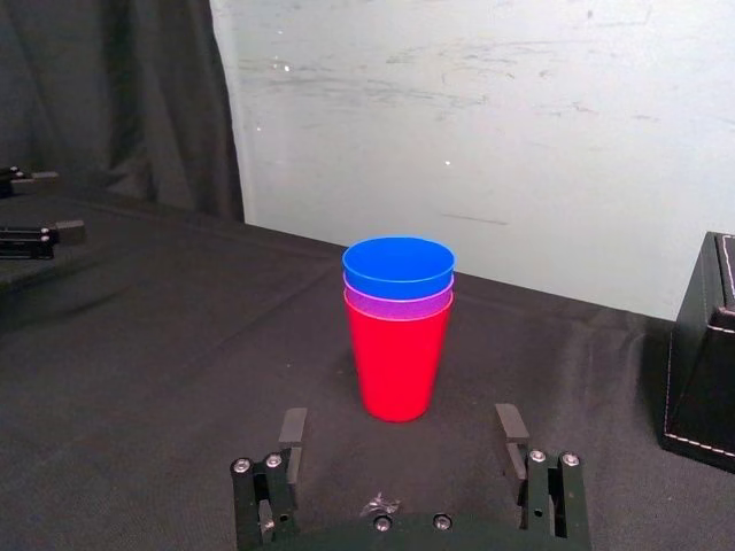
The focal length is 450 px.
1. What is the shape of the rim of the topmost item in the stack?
The rim is round.
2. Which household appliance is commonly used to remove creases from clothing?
An iron
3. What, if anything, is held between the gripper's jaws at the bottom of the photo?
The gripper is not holding anything.
4. When you look at this photo, can you tell me which of the two, the point at (x=95, y=317) or the blue plastic tumbler @ (x=397, y=265), is positioned farther away from the camera that took it?
The point at (x=95, y=317).
5. Say whether the point at (x=147, y=56) sits closer to the lens than the point at (x=270, y=474) does.
No.
6. Is it the point at (x=248, y=476) or the red plastic tumbler @ (x=395, y=361) that's closer to the camera?
The point at (x=248, y=476).
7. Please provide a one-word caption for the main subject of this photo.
Cups
